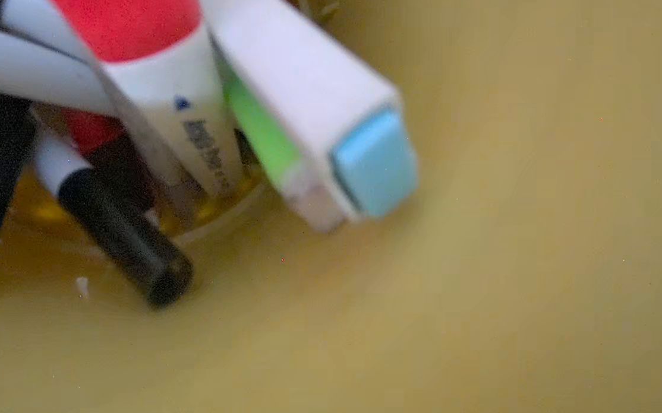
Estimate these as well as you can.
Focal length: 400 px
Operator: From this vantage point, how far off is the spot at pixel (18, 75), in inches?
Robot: Looks like 2.7 in.
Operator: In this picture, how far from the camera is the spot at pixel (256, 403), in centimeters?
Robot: I'd say 6.4 cm.
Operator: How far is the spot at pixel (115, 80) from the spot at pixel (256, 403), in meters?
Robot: My estimate is 0.054 m.
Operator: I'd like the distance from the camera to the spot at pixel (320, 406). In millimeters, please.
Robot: I'd estimate 61 mm.
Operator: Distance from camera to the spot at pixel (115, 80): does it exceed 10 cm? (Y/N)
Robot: N
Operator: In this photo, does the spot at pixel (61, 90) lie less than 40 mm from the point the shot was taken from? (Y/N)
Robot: N
